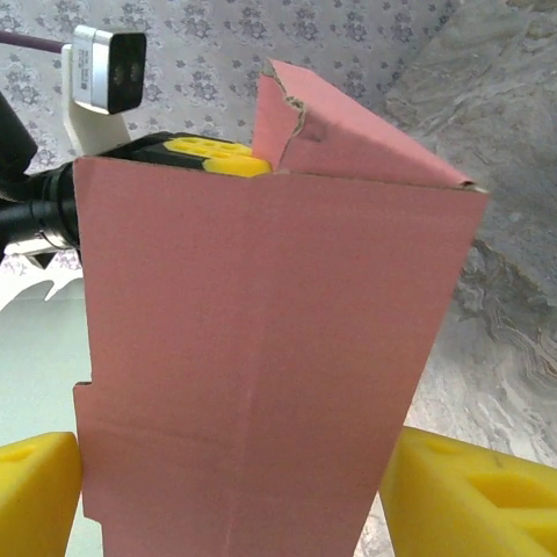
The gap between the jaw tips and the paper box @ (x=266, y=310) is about 1.4 in.
